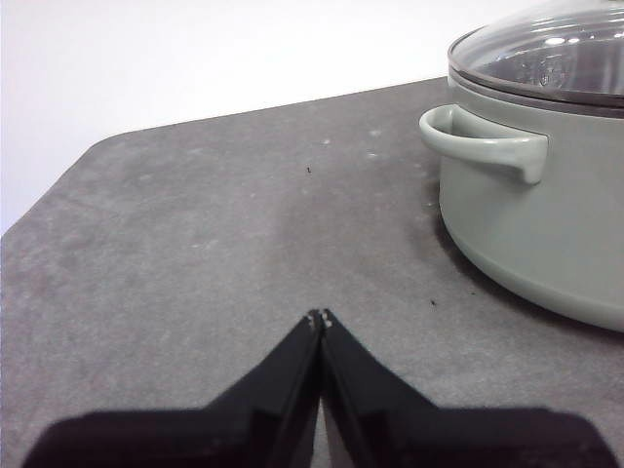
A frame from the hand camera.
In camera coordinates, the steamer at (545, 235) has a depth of 234mm.
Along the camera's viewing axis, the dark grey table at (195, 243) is 415mm out.
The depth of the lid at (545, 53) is 345mm.
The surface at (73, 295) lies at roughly 374mm from the camera.
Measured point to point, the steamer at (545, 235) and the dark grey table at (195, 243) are 297mm apart.
